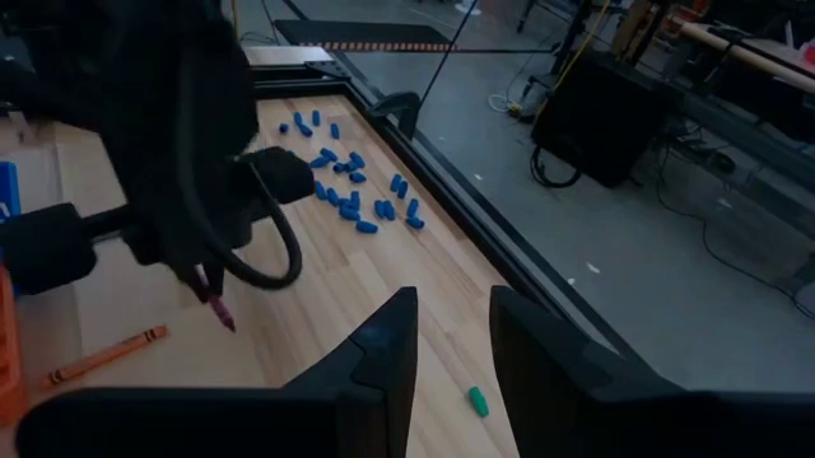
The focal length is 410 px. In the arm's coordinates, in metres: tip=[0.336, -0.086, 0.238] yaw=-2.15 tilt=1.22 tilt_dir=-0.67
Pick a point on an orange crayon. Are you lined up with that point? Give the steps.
Orange crayon: pixel (131, 344)
Going straight down, the gripper lands: below the picture
Offset right in the picture ≈ -0.180 m
Offset up in the picture ≈ 0.111 m
Picture right, in the arm's axes = (cos(yaw), sin(yaw)) = (cos(-2.15), sin(-2.15)) = (-0.547, -0.837)
Picture up, in the arm's axes = (-sin(yaw), cos(yaw)) = (0.837, -0.547)
Move = offset right × picture right + offset up × picture up = -0.180 × (-0.547, -0.837) + 0.111 × (0.837, -0.547) = (0.191, 0.090) m
Target = tip + move = (0.336, -0.086) + (0.191, 0.090) = (0.527, 0.004) m
Length of the move = √(0.191² + 0.090²) = 0.211 m
Lined up (within 0.02 m)? 0.211 ≥ 0.02, so no
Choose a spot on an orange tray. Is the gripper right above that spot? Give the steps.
Orange tray: pixel (13, 389)
Going straight down, the gripper lands: below the picture
Offset right in the picture ≈ -0.213 m
Offset up in the picture ≈ 0.054 m
Picture right, in the arm's axes = (cos(yaw), sin(yaw)) = (cos(-2.15), sin(-2.15)) = (-0.547, -0.837)
Picture up, in the arm's axes = (-sin(yaw), cos(yaw)) = (0.837, -0.547)
Move = offset right × picture right + offset up × picture up = -0.213 × (-0.547, -0.837) + 0.054 × (0.837, -0.547) = (0.162, 0.149) m
Target = tip + move = (0.336, -0.086) + (0.162, 0.149) = (0.498, 0.063) m
Length of the move = √(0.162² + 0.149²) = 0.220 m
Lined up (within 0.02 m)? 0.220 ≥ 0.02, so no
